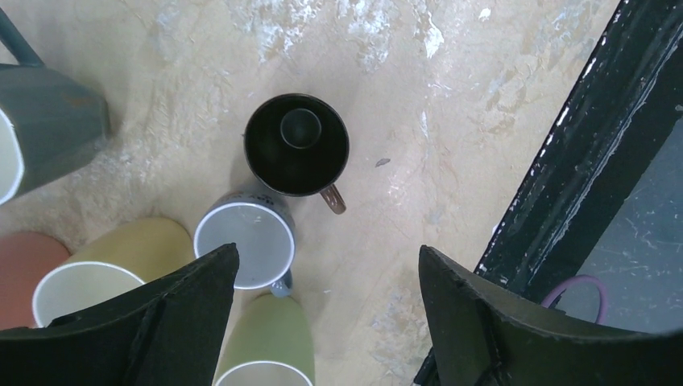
Is the black mug seen at x=295, y=134 positioned less than 31 centimetres from the arm's fingertips? Yes or no?
Yes.

How far does the arm still need to advance before the fingertips are even with the yellow mug seen at x=143, y=249 in cm?
5.7

Is the yellow mug seen at x=143, y=249 left or right of the gripper, and by how much in cm? Use signs: + is left.
+14.0

How much more forward travel do the fingers need to be level with the grey mug seen at x=53, y=112 in cm?
9.6

